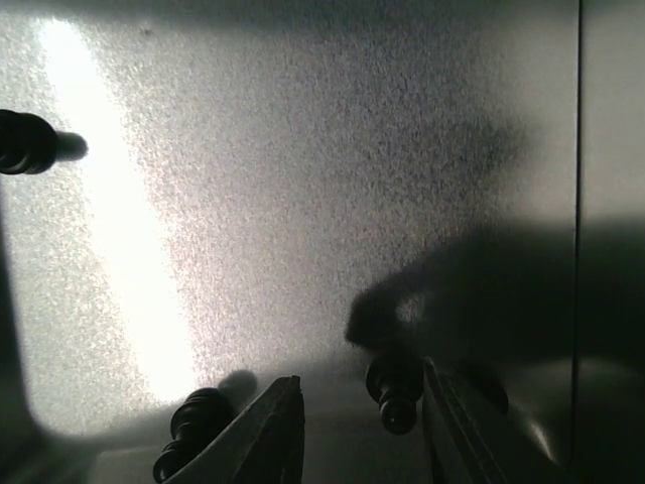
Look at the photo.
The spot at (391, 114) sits 4.2 inches from the camera.
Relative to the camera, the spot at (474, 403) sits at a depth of 2.9 inches.
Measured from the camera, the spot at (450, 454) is 2.9 inches away.
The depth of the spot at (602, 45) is 3.6 inches.
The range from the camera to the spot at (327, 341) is 4.6 inches.
